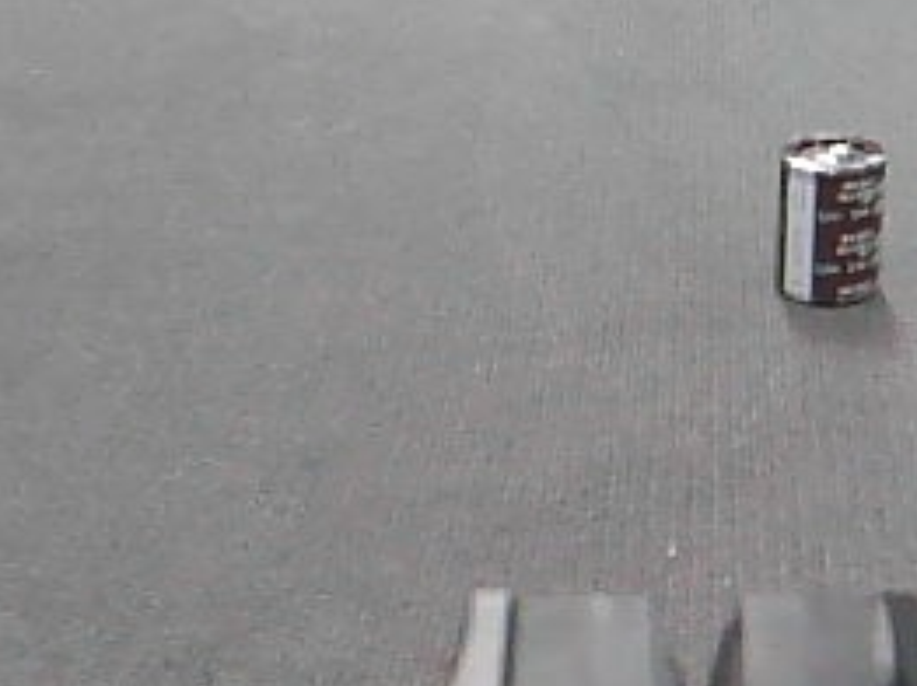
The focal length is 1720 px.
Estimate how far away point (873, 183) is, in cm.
48.3
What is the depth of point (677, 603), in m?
0.37
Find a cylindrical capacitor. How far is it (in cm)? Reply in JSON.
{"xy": [834, 222], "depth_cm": 47.8}
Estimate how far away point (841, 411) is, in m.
0.44
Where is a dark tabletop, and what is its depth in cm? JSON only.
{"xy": [106, 376], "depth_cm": 44.9}
